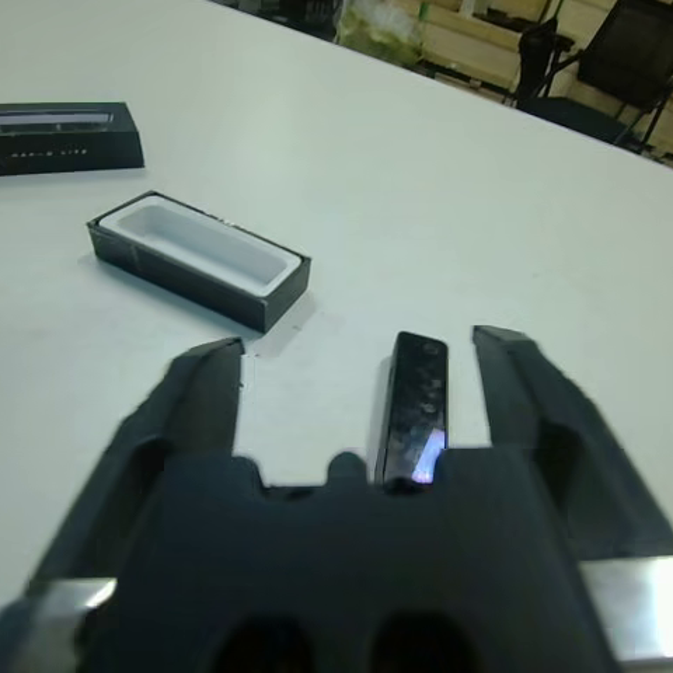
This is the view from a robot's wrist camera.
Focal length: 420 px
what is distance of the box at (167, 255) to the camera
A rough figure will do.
Somewhere near 8 in.
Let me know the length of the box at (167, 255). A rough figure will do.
It comes to about 4 in.
